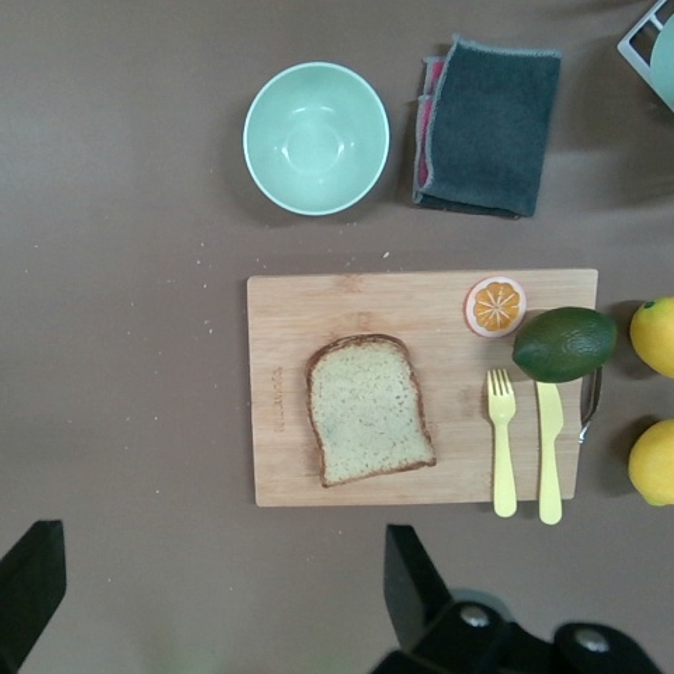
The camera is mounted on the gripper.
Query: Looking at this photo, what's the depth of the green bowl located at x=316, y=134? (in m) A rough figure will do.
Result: 0.48 meters
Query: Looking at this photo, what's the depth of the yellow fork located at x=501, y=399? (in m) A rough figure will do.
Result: 0.52 meters
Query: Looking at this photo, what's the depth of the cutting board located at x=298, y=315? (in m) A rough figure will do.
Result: 0.52 meters
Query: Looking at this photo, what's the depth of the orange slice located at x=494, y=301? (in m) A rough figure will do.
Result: 0.51 meters
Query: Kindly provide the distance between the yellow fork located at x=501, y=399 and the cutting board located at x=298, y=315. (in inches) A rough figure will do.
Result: 8 inches
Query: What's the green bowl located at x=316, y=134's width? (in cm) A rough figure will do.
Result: 12 centimeters
